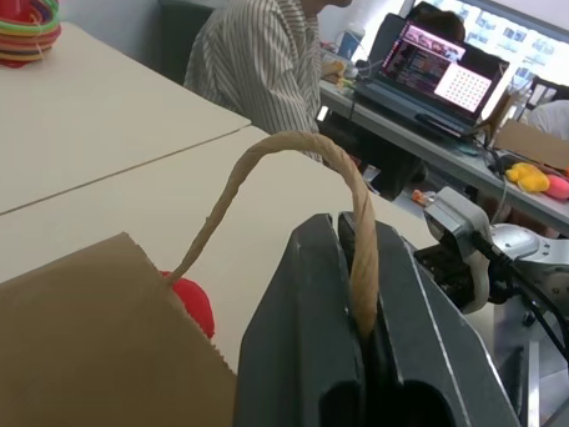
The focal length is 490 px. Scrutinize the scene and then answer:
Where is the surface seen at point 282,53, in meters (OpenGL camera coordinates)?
(-0.005, 0.345, -1.041)

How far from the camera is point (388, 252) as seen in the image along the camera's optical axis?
77mm

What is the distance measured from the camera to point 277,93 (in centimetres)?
106.7

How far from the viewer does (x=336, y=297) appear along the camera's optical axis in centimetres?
6.5

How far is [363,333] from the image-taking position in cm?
6.4

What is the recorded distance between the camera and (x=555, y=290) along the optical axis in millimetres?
422

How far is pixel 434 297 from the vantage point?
6.9 centimetres

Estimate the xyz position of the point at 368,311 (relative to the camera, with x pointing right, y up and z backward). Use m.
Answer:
(0.011, -0.013, -0.065)

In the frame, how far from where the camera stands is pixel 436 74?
137.5 cm

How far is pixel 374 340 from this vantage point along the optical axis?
0.064m

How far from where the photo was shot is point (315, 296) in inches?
2.53

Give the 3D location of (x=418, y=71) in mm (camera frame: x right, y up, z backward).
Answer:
(382, 406, -1386)
